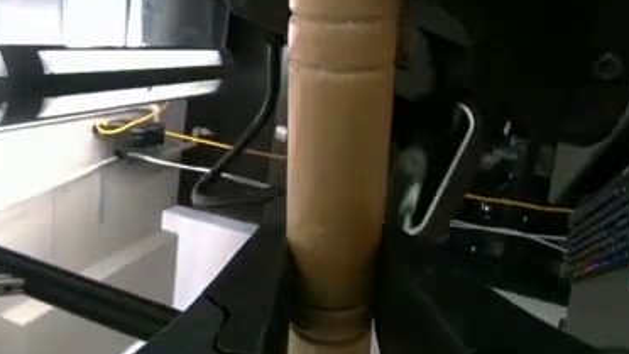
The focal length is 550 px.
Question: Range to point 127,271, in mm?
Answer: 3112

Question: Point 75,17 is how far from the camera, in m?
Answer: 2.453

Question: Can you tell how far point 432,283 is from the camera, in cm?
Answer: 7.9

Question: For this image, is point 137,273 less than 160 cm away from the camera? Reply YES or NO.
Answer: NO

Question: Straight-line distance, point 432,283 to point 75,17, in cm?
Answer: 274.2

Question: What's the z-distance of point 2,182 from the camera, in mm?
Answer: 2428

